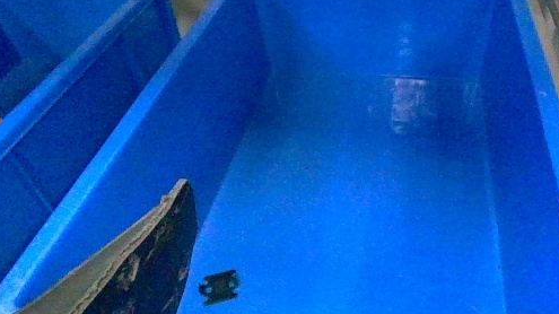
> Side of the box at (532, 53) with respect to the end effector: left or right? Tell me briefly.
Pretty sure it's right.
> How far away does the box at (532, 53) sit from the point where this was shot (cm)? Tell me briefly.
I'd estimate 45.1 cm.
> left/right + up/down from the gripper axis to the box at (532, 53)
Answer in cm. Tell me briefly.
The gripper should go 18.4 cm right and 11.3 cm down.
